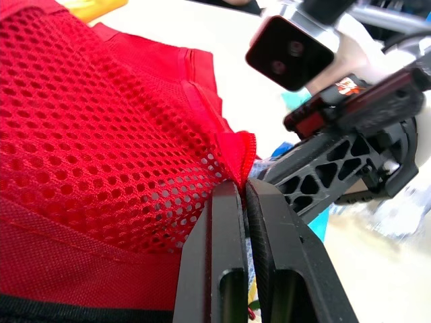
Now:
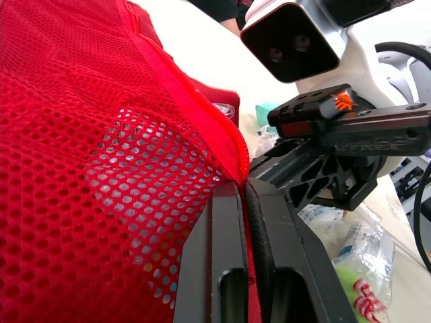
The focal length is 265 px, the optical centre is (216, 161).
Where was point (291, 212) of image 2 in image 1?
on the gripper
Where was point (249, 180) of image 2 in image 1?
on the gripper
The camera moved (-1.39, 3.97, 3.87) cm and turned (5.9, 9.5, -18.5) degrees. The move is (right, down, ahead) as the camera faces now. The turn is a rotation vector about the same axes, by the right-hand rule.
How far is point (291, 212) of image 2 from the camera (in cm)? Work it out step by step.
Match in image 1: it moves with the camera, so can't triangulate
Depth by eye ~ 7.0 cm
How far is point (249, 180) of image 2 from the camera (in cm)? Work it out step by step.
Match in image 1: it moves with the camera, so can't triangulate
Depth by eye ~ 9.2 cm
